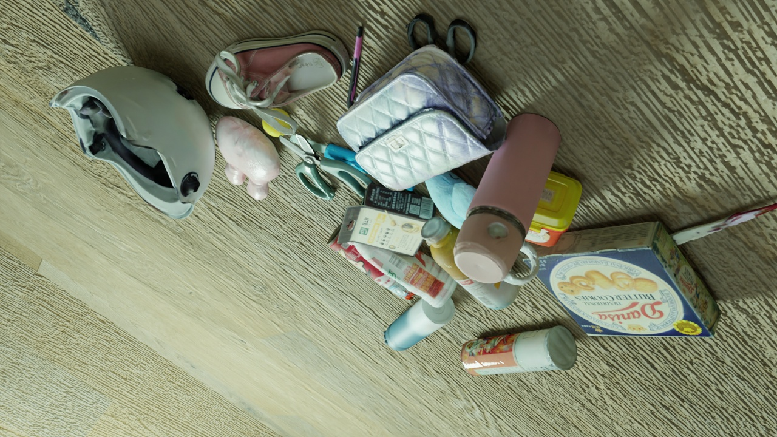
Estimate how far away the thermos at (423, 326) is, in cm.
106.6
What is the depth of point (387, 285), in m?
1.01
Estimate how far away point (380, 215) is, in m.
0.81
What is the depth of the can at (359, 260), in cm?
95.8
